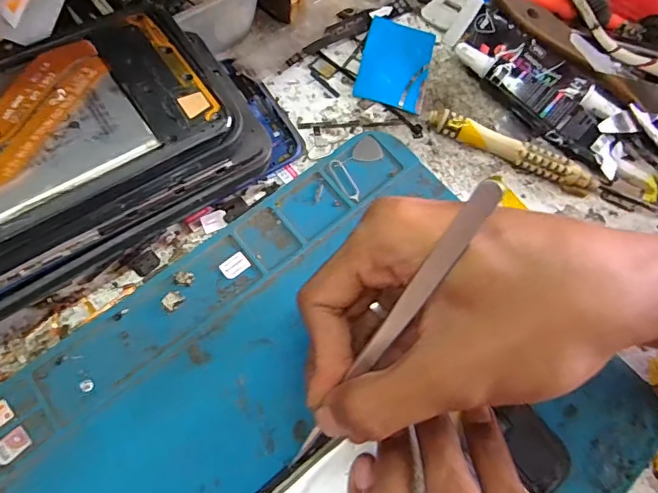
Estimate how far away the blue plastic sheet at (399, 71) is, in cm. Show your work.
Edges: (405, 25), (384, 105)
Actual span ≈ 4.9 cm
Span in pixels = √((405 − 384)² + (105 − 25)²) = 83 px
Focal length ≈ 460 px
Distance from the camera = focal length × actual span / span in pixels = 460 × 4.9 / 83 = 27.2 cm
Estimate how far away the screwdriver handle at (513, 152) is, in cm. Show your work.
Edges: (430, 114), (597, 189)
Actual span ≈ 9.8 cm
Span in pixels = √((597 − 430)² + (189 − 114)²) = 183 px
Distance from the camera = focal length × actual span / span in pixels = 460 × 9.8 / 183 = 24.6 cm
